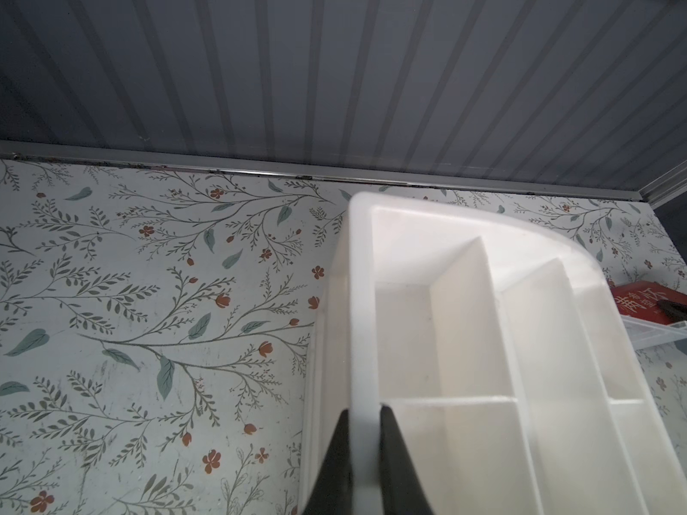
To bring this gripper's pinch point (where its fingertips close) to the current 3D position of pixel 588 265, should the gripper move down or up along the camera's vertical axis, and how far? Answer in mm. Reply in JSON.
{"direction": "up", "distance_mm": 46}

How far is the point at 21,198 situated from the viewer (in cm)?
36.3

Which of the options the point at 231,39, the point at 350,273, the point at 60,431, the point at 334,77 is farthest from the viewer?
the point at 334,77

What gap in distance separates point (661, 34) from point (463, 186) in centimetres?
28.6

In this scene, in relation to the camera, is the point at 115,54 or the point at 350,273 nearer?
the point at 350,273

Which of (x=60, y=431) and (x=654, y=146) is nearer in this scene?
(x=60, y=431)

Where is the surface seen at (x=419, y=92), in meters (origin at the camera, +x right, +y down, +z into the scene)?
(0.104, -0.209, 0.383)

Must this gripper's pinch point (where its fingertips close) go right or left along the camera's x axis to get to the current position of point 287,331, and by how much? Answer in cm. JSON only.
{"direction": "left", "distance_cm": 7.1}

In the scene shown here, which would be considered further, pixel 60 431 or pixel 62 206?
pixel 62 206

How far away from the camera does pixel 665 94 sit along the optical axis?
1.306 feet

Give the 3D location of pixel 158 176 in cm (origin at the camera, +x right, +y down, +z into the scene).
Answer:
(-24.6, -10.2, 40.5)

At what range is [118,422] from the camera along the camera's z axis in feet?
0.948

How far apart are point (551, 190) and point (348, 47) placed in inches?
18.09

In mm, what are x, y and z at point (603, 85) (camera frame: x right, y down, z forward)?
(370, -230, 382)

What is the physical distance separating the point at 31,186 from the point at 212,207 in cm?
20.0

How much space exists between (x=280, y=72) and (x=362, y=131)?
0.445ft

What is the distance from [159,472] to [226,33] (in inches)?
16.22

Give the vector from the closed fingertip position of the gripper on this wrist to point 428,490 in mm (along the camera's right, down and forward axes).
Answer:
(39, 68, 58)

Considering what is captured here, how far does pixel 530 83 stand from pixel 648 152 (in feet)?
1.126

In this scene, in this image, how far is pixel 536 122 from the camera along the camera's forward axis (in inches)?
17.03

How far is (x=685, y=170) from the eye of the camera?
1.737ft

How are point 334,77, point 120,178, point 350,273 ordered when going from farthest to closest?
point 120,178 > point 334,77 > point 350,273

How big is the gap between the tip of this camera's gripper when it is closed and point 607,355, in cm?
14.9

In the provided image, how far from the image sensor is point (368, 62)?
34.7 centimetres

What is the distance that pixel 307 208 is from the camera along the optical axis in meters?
0.423

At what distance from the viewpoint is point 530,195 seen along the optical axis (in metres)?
0.512

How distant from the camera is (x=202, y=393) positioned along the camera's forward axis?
0.308 metres
